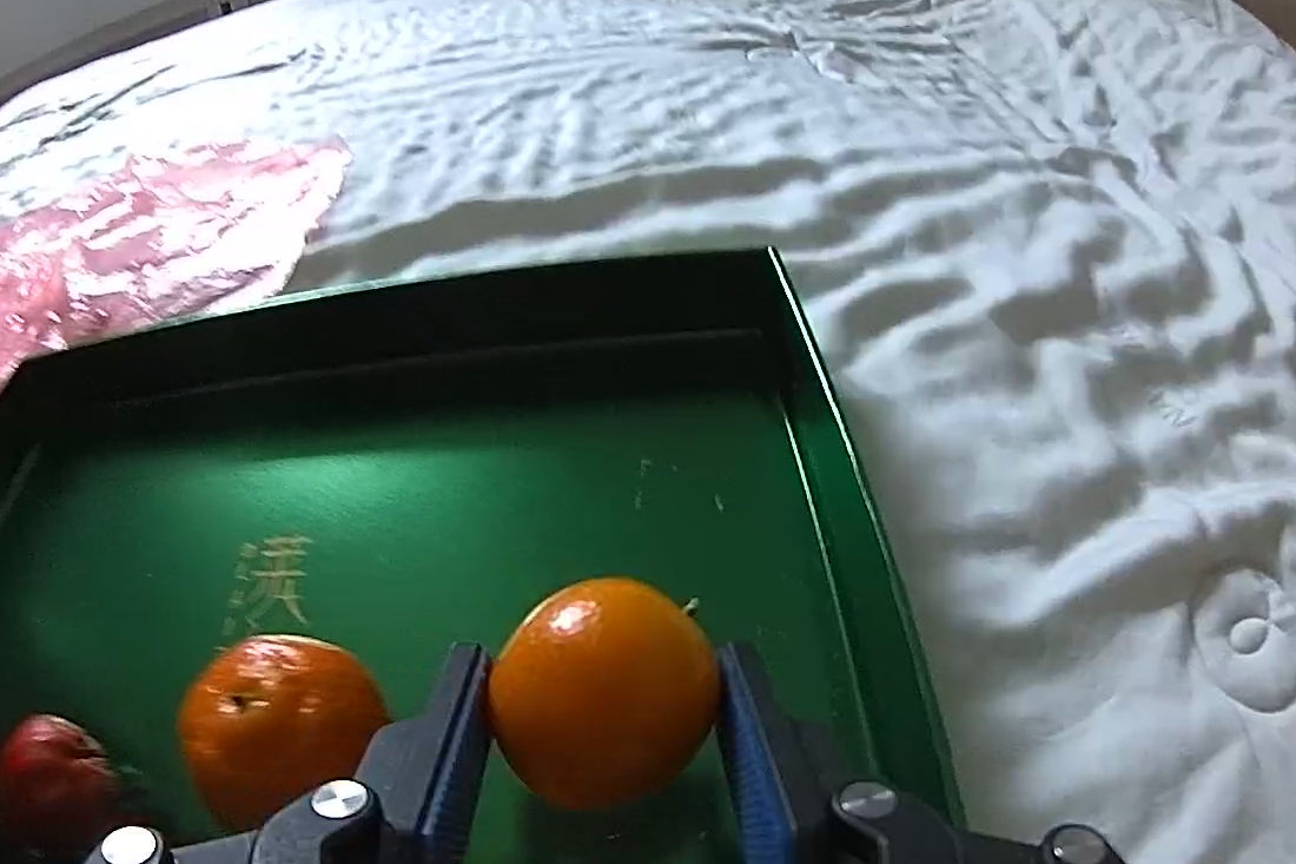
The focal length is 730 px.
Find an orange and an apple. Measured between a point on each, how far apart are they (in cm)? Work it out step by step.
Orange: at (606, 685), depth ≈ 9.9 cm
Apple: at (55, 797), depth ≈ 11.5 cm
Difference in the image plane ≈ 13.0 cm
Depth difference = 11.5 - 9.9 = 1.6 cm
Total distance = √(difference in the image plane² + depth difference²) = √(13.0² + 1.6²) = 13.1 cm
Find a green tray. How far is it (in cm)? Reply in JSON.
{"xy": [383, 467], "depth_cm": 21.2}
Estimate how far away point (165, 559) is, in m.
0.192
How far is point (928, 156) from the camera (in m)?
0.301
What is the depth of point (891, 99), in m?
0.383
